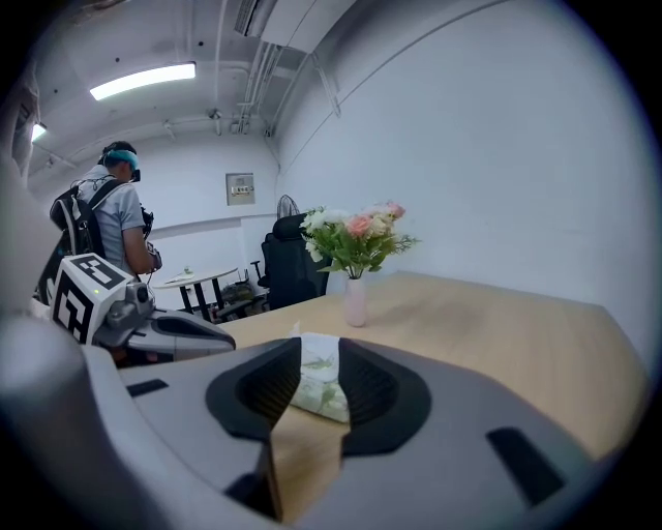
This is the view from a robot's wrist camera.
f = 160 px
depth of the point at <193, 180>
Use metres.
=> 1.85 m
the depth at the point at <196, 185>, in metres?
=> 1.89 m
Let me know the depth of the point at <230, 240>. Use metres.
=> 2.33 m
how far away is the point at <193, 295> from the camera in this shot
Use metres.
=> 2.11 m
I want to know how far the point at <230, 240> is from the point at <305, 193>. Use metres.
=> 1.53 m
The point at <257, 164> and the point at <305, 193>: which of them is farther from the lens?
=> The point at <257, 164>
What's the range from the camera to the point at <216, 143>, in metres?
=> 1.90 m
How much distance lies between the point at <193, 295> and the point at <193, 180>, point to point, in metres?
=> 1.86 m
